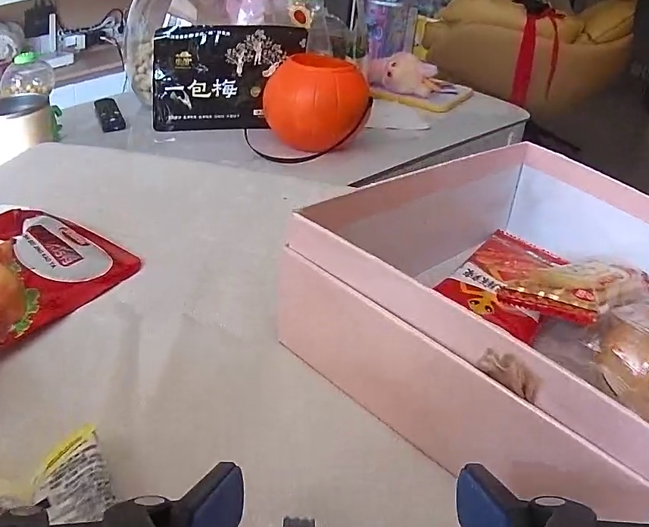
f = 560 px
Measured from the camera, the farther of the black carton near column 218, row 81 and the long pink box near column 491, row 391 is the black carton.
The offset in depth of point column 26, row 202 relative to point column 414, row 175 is 4 inches.
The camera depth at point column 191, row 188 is 15 inches.
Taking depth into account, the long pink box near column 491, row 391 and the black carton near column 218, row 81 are 30 inches apart.
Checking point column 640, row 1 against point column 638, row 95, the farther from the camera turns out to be point column 638, row 95.
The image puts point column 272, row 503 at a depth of 7 inches.
